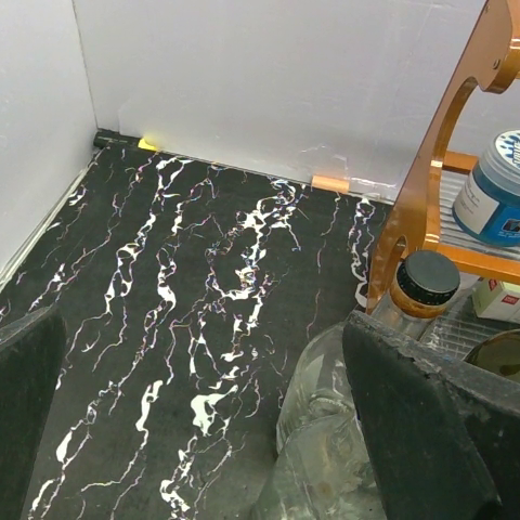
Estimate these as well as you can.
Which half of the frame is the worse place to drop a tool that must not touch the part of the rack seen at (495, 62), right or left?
right
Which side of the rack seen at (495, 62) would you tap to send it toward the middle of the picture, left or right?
right
